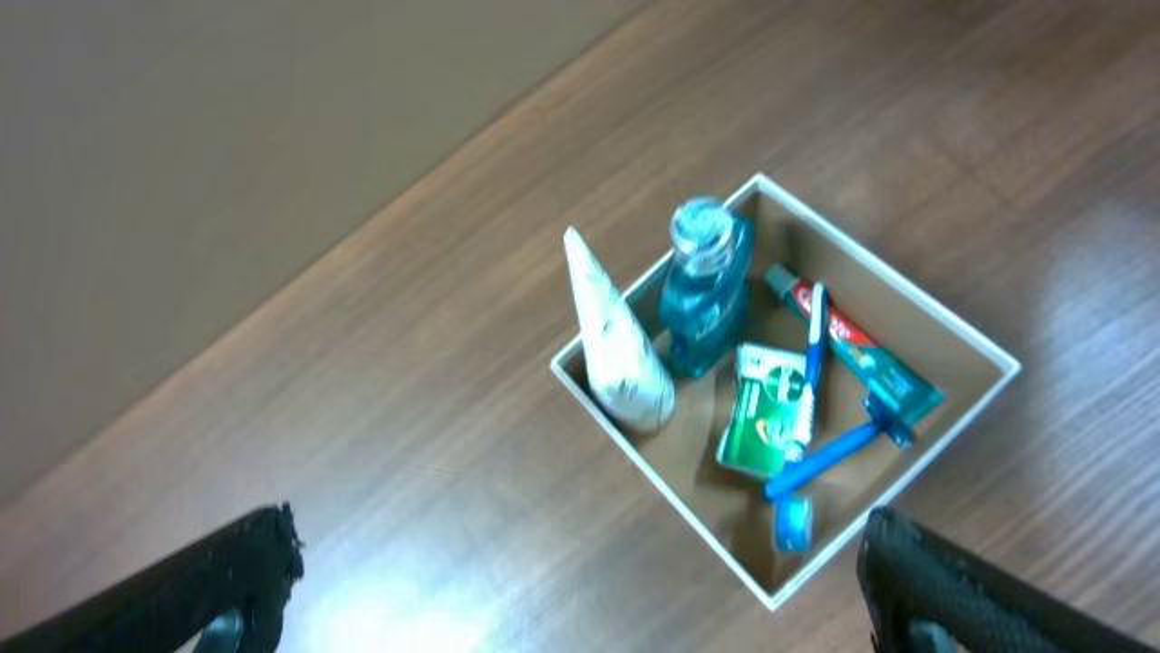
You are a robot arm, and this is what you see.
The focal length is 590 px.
The green packet at pixel (771, 369) is approximately 41 mm in width.
Tip to tip, the green packet at pixel (771, 369) measures about 91 mm.
Straight-line distance, the green packet at pixel (771, 369) to the blue bottle at pixel (707, 287): 119 mm.
